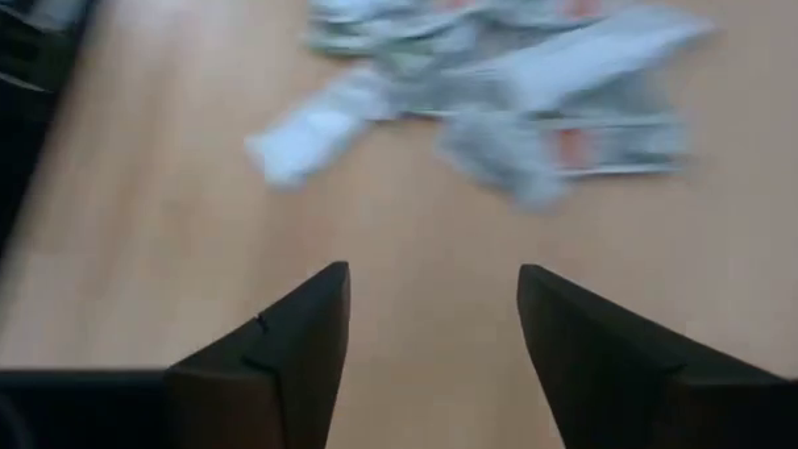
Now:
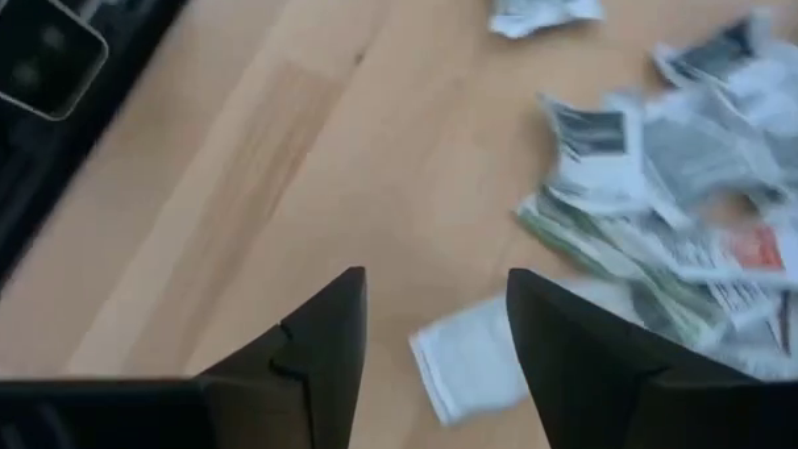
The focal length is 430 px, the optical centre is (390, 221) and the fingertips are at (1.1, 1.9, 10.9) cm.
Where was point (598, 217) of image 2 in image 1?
[354, 23]
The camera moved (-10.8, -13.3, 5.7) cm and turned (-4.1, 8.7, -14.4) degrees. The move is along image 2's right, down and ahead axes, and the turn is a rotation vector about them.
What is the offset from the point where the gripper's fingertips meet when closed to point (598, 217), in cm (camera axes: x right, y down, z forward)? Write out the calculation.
In image 1: (354, 23)
Lens distortion: small
Corrected for the turn = (354, 23) rotated by (4.1, -8.7, 14.4) degrees = (343, -30)
Shift in x = 343 - 598 = -255 px
Pixels from centre = 343 - 390 = -47 px
Depth = (focal length * move right - pixels from centre * move ahead) / shift = (430 * (-10.8) - (-47) * 5.7) / (-255) = (-4644 - (-267.9)) / (-255) = -4376.1 / (-255) = 17.2 cm
Right of the camera = (x - centre x) * depth / focal length = (598 - 390) * 17.2 / 430 = 8.3 cm
Down from the camera = (y - centre y) * depth / focal length = (217 - 221) * 17.2 / 430 = -0.2 cm
From the fingertips = (right, down, depth) - fingertips = (8.3, -0.2, 17.2) - (1.1, 1.9, 10.9) = (7.2, -2.1, 6.3) cm
Between the fingers? no
